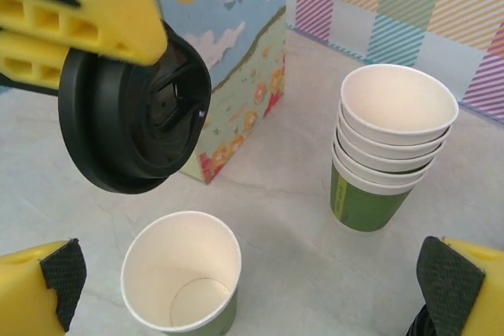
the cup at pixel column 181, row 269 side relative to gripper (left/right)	left
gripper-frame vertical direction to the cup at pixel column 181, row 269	down
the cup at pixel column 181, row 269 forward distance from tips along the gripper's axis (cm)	16.2
